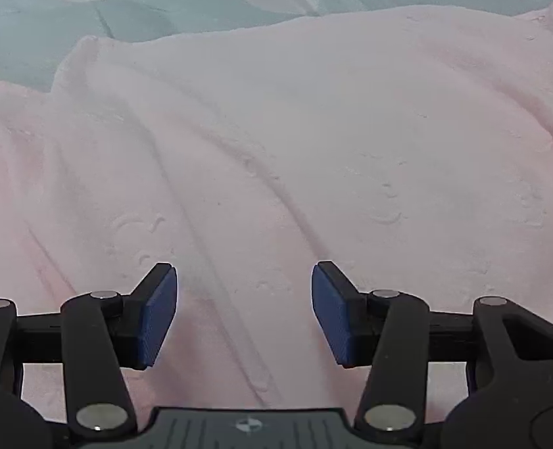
- the pink garment near (x=310, y=139) or the surface at (x=200, y=2) nearer to camera
= pink garment near (x=310, y=139)
- Does the surface at (x=172, y=165) fall at a range of less than 32 cm from the camera? Yes or no?
= Yes
- How far from the camera would you say the surface at (x=304, y=2) is (cm)? Round it. Number only.
= 41
- What's the camera's distance to the surface at (x=239, y=193) (cm)? Round it. Number only.
= 22
- Would you say the surface at (x=497, y=198) sits under 30 cm away from the camera? Yes or no?
= Yes
- Okay, the surface at (x=235, y=70) versus the surface at (x=195, y=150): which one's closer to the camera?
= surface at (x=195, y=150)
- Between the surface at (x=304, y=2) and the pink garment near (x=310, y=139), what's the distance (cm)? Round it. Number only.
= 22
- Judging from the image, how far is the surface at (x=200, y=2) from the surface at (x=195, y=150) (cm)? Round it. Number only.
= 23
